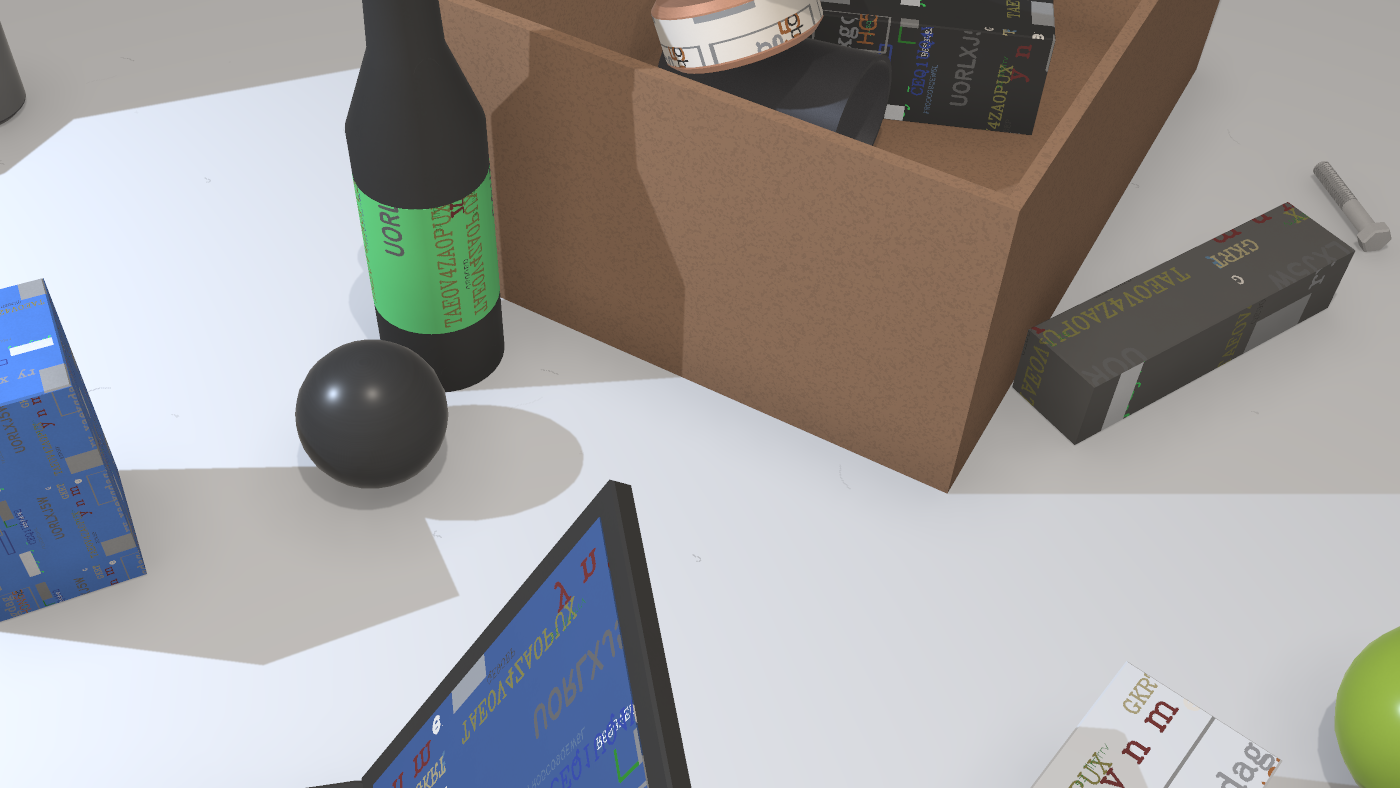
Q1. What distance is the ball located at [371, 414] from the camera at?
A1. 62.7 cm

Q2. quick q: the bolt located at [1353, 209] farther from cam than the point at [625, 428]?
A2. yes

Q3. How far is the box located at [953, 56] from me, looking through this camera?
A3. 83.7 cm

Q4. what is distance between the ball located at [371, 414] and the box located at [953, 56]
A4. 40.5 cm

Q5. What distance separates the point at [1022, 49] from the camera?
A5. 82.8 cm

